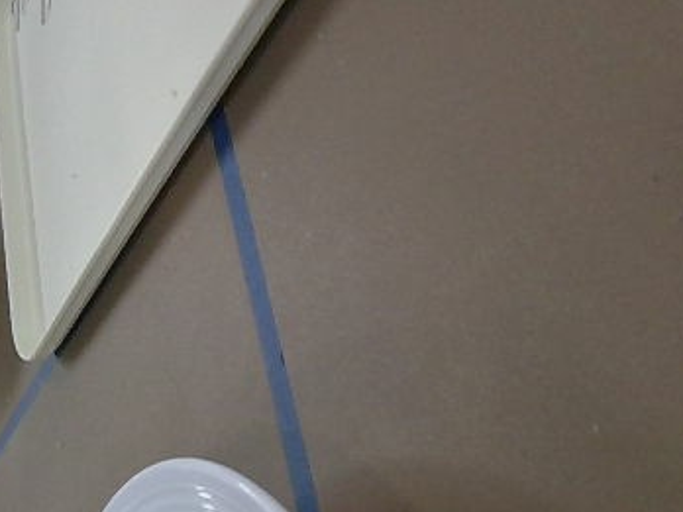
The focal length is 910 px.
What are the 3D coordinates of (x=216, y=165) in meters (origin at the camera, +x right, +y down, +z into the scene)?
(-0.041, -0.030, 0.299)

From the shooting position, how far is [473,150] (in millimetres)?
199

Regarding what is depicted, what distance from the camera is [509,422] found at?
18.2 centimetres

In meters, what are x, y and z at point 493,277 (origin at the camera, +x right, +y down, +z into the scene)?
(0.031, 0.005, 0.190)

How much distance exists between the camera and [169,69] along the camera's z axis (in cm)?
33.3

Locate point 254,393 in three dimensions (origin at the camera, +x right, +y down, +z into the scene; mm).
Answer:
(-26, 41, 265)

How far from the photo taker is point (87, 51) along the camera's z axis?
41.4cm

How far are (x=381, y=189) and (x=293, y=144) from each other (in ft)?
0.152

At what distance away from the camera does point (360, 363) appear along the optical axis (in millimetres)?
224

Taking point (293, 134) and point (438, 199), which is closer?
point (438, 199)

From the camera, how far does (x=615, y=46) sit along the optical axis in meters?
0.172

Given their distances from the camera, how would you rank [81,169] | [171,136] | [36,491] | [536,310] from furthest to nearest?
[36,491] → [81,169] → [171,136] → [536,310]

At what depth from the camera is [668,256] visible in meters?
0.158

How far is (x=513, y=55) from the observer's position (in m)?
0.193

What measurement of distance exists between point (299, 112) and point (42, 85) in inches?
10.31

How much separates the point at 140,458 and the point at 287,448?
0.348 feet

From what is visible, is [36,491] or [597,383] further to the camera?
[36,491]

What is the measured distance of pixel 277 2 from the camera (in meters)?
0.261

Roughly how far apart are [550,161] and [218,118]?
0.146 m

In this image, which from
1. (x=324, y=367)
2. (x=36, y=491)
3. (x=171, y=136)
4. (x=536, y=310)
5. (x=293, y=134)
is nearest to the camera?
(x=536, y=310)

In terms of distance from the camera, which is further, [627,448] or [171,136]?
[171,136]

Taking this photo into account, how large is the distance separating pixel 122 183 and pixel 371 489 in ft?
0.644
